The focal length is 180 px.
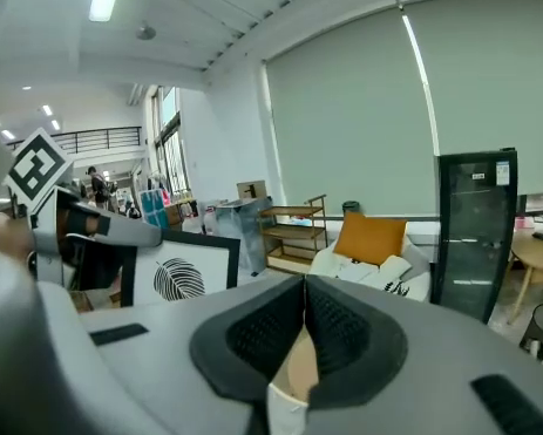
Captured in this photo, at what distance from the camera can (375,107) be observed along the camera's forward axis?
116.4 centimetres

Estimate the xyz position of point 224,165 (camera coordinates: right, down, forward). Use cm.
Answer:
(-70.2, -73.5, 254.2)

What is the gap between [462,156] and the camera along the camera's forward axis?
440mm

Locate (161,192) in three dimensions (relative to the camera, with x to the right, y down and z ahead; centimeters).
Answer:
(-219.3, -42.3, 334.8)

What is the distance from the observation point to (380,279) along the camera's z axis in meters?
1.060

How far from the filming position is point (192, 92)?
2.667 meters

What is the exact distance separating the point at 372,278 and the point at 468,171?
3.001ft

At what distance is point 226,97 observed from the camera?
211.9cm

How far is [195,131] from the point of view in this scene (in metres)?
2.892

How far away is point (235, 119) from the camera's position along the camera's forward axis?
2122 mm

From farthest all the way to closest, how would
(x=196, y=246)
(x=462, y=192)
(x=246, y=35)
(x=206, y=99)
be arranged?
1. (x=206, y=99)
2. (x=246, y=35)
3. (x=462, y=192)
4. (x=196, y=246)

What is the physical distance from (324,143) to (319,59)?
90.9cm

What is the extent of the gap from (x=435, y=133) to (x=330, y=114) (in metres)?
0.989

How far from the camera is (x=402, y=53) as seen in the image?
819 millimetres

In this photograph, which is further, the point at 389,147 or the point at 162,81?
the point at 162,81

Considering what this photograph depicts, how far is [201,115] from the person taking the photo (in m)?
2.649

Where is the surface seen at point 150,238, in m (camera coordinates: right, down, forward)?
(-0.141, 0.027, 0.197)

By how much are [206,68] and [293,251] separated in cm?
288.0

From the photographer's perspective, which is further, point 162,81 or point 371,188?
point 162,81

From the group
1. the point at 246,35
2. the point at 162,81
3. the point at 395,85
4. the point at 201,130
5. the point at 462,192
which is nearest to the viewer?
the point at 462,192

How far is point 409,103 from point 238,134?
1.959m

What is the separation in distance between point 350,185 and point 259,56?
76.49 inches
